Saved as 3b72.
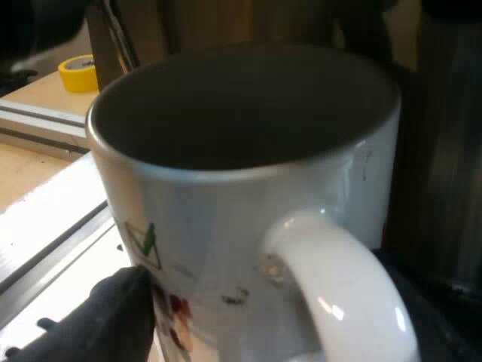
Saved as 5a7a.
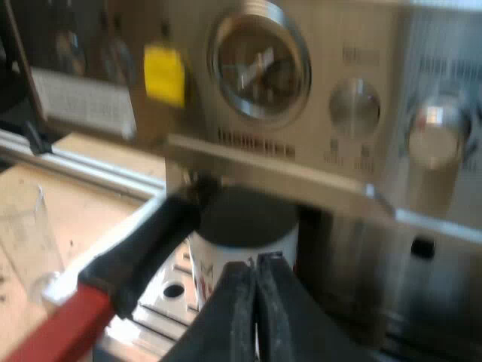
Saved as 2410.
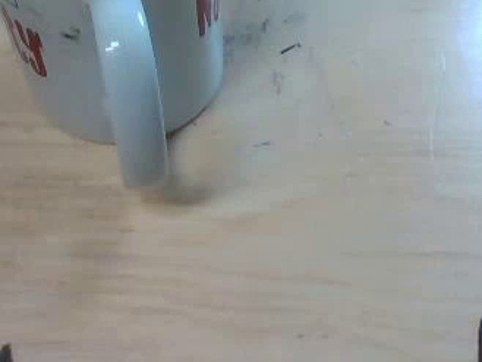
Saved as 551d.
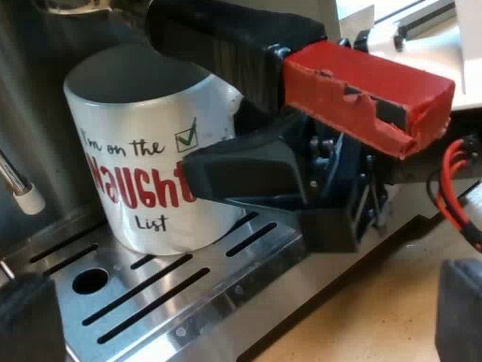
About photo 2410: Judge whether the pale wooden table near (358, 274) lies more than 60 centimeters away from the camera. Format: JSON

{"answer": false}

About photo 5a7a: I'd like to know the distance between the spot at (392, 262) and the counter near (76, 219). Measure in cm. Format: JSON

{"answer_cm": 39.9}

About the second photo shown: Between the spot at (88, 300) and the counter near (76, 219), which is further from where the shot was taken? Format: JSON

{"answer": "counter near (76, 219)"}

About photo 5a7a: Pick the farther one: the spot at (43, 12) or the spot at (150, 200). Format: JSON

{"answer": "spot at (150, 200)"}

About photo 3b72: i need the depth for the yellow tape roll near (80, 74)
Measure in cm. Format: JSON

{"answer_cm": 52.6}

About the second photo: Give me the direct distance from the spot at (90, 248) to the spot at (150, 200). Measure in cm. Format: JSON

{"answer_cm": 9.0}

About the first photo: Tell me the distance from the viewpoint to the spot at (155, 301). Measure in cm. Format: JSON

{"answer_cm": 11.6}

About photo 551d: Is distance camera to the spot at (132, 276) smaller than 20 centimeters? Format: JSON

{"answer": false}

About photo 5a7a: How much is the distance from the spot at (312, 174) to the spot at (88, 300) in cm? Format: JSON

{"answer_cm": 11.9}

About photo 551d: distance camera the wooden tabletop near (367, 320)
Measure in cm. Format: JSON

{"answer_cm": 33.0}

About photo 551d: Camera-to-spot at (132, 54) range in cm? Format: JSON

{"answer_cm": 30.6}

